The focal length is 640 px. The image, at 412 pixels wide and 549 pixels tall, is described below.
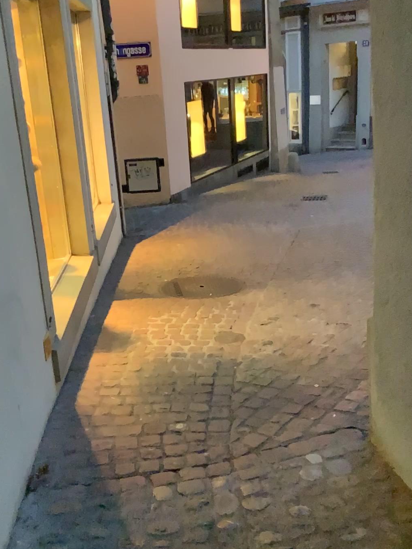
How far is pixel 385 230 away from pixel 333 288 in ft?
8.34

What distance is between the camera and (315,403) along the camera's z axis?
300cm

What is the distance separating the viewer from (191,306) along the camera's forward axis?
4.68 m

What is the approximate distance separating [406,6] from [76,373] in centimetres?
251

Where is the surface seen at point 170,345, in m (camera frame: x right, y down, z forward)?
(-0.22, 0.44, 3.93)

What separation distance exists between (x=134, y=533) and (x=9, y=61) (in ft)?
6.59

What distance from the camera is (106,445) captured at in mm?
2766

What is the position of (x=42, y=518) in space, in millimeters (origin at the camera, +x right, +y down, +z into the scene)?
(-569, 852, 2240)

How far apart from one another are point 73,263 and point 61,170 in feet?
2.26

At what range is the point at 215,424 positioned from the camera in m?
2.92

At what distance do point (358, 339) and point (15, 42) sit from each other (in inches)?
98.7

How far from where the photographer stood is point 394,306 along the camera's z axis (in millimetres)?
2262

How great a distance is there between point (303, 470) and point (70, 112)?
3233 millimetres

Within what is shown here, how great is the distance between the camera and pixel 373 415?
255 cm

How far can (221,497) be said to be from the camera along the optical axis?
2351 millimetres

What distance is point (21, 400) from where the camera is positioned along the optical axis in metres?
2.52

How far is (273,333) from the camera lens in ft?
13.1

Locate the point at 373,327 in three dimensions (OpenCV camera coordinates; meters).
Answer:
(0.64, 0.20, 2.49)
